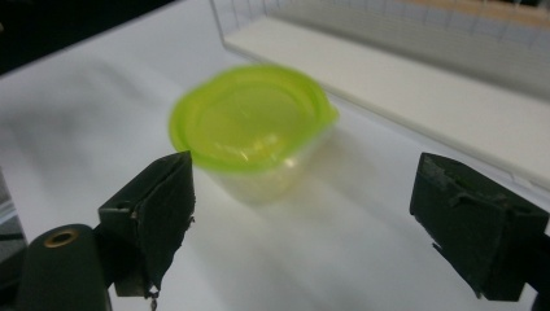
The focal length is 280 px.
Q1. What margin of depth does the tub near (x=253, y=130) have over the spot at (x=437, y=218)? No need to be exact.
A1. 0.11 m

Q2. What margin of depth does the spot at (x=357, y=75) have over the spot at (x=170, y=285)? No need to be exact.
A2. 0.10 m

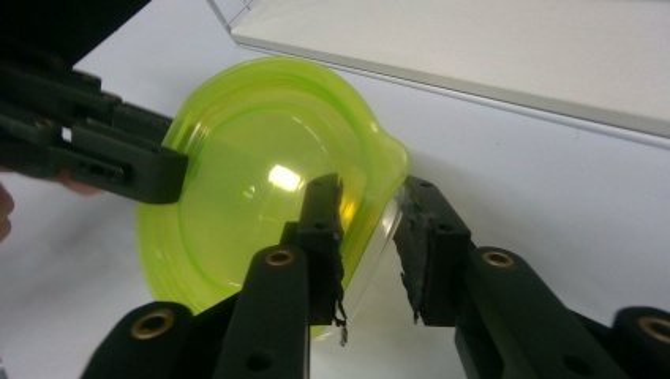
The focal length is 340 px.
Q3. What margin of depth does the spot at (x=468, y=30) have over the container near (x=253, y=182)? No need to be exact.
A3. 0.07 m

Q4. What margin of depth does the spot at (x=598, y=199) have over the spot at (x=609, y=310)? No need to be exact.
A4. 0.02 m

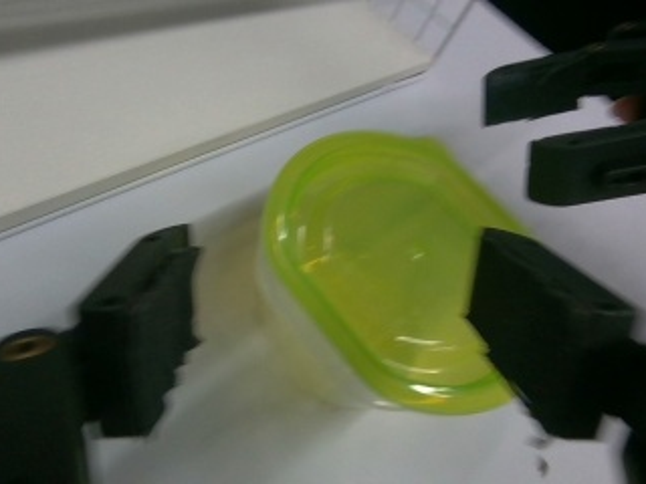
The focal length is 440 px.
Q5. What margin of depth does the spot at (x=437, y=109) have over the spot at (x=118, y=226)? No need to be exact.
A5. 0.14 m

Q6. What margin of depth does the spot at (x=120, y=190) have over the tub near (x=370, y=265)? No need to be exact.
A6. 0.04 m

